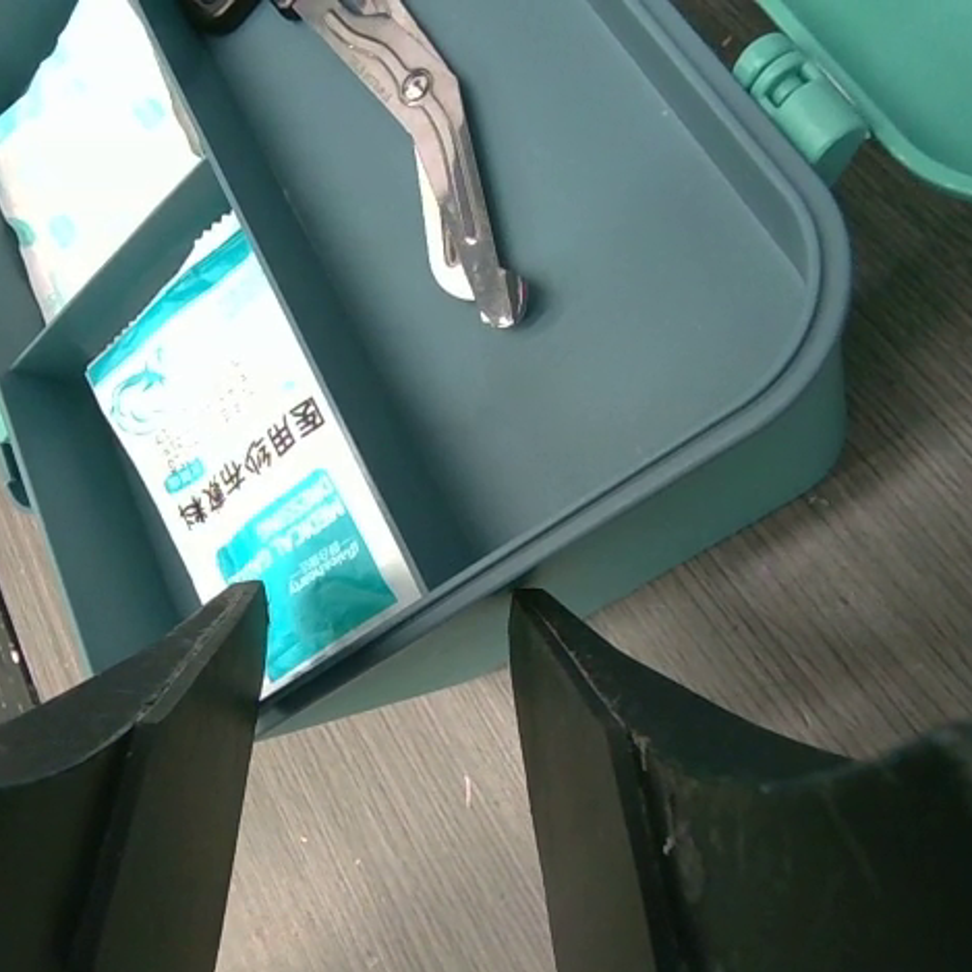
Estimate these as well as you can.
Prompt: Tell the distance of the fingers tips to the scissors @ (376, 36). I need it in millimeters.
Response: 119 mm.

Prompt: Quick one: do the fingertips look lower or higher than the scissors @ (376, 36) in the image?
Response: Lower.

